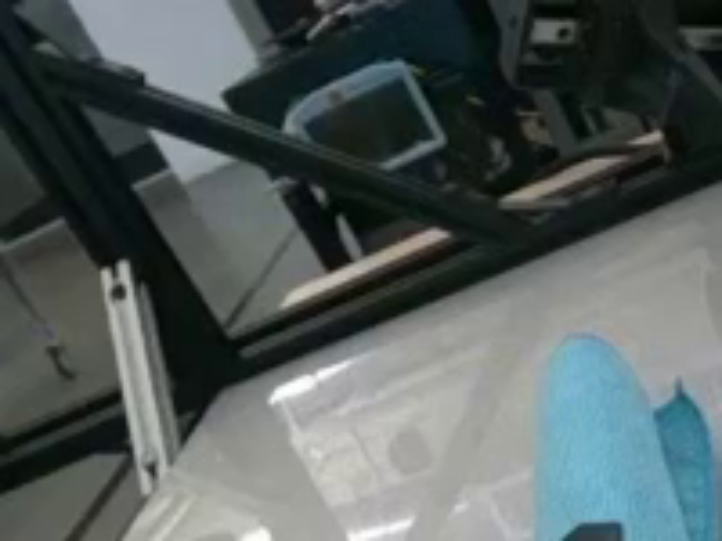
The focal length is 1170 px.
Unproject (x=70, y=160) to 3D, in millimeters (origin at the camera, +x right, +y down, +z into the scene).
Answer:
(-161, -62, 750)

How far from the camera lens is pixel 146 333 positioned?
29.72 inches

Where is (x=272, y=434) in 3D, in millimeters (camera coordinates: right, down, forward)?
(-47, 93, 691)

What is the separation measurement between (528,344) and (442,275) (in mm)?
153

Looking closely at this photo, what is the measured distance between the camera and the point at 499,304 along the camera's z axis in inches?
27.55

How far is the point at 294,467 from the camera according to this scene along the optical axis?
627mm

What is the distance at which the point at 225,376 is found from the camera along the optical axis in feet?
2.627

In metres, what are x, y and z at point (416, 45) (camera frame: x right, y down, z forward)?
(0.123, -0.457, 2.480)

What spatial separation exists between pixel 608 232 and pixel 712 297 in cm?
16.9

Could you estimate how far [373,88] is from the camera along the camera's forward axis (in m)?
2.476

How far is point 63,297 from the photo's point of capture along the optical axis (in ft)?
13.209

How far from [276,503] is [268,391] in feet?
0.556

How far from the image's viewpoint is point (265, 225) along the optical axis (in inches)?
145.05

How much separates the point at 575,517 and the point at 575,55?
0.920 ft

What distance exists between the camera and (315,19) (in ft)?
8.688

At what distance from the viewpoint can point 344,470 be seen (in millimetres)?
590
